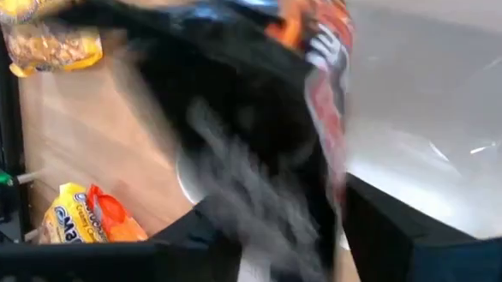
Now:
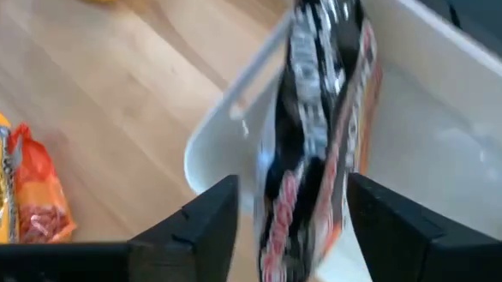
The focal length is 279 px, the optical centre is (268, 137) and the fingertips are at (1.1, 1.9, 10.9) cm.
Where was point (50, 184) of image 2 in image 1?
[129, 223]
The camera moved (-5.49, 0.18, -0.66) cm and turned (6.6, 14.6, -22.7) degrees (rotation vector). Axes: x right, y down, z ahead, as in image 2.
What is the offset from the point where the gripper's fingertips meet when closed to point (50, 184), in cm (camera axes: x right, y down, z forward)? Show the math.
Match in image 1: (129, 223)
Lens distortion: small
Without the rotation = (129, 223) rotated by (-6.6, -14.6, 22.7) degrees = (-19, 188)
Disparity in x = -19 - 50 = -69 px
Pixels from centre = -19 - 268 = -287 px
Depth = (focal length * move right - pixels from centre * move ahead) / disparity = (279 * (-5.49) - (-287) * (-0.66)) / (-69) = (-1531.71 - 189.42) / (-69) = -1721.13 / (-69) = 24.9 cm
Right of the camera ≈ -19.7 cm
Down from the camera ≈ 4.3 cm
From the fingertips = (right, down, depth) - fingertips = (-19.7, 4.3, 24.9) - (1.1, 1.9, 10.9) = (-20.8, 2.4, 14.0) cm
Would closing now pinch that exact spot? no
